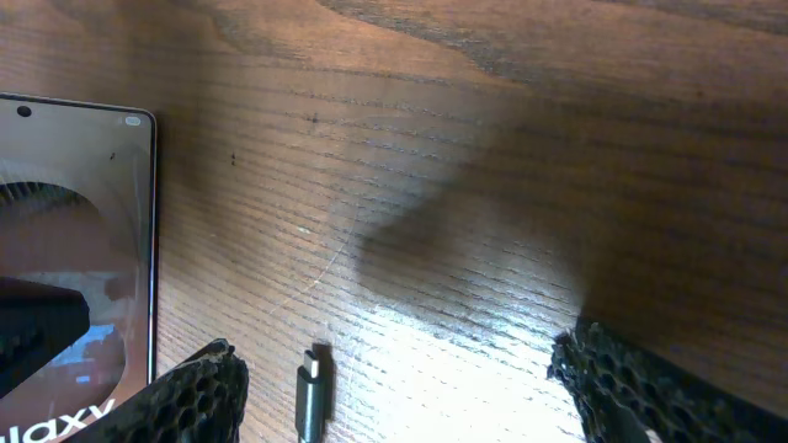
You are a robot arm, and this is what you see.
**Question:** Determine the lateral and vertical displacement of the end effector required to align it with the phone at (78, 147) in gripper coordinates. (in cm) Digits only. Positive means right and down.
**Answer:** -10.7, -3.7

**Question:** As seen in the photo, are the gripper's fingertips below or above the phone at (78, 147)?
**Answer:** below

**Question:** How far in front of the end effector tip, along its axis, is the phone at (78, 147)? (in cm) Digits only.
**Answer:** 6.1

